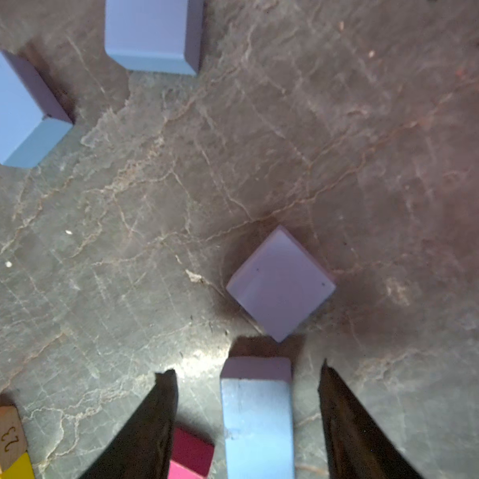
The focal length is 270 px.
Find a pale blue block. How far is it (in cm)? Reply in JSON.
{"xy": [257, 401], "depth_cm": 10.7}
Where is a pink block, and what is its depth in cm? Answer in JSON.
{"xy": [191, 456], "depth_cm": 12.1}
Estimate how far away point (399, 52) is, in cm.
9.5
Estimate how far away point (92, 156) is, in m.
0.12
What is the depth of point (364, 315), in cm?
11.0
